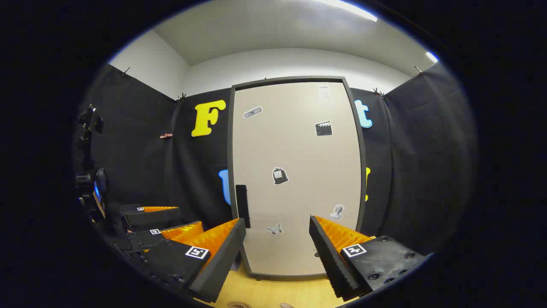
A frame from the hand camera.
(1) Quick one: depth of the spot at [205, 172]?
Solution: About 0.966 m.
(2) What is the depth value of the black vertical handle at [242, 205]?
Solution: About 0.359 m.
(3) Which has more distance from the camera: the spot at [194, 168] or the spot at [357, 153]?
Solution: The spot at [194, 168].
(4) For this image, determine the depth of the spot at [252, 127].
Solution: About 0.384 m.
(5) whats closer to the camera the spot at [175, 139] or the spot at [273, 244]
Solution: The spot at [273, 244].
